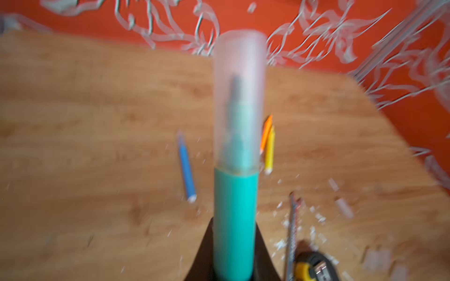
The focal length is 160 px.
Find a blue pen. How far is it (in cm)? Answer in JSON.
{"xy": [191, 195], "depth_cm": 27.1}
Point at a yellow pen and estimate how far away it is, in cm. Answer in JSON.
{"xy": [271, 138], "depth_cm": 37.7}
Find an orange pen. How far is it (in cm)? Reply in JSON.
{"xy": [268, 124], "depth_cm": 40.0}
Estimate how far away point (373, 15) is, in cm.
52.9
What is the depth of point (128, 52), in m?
0.433
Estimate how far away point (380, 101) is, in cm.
65.7
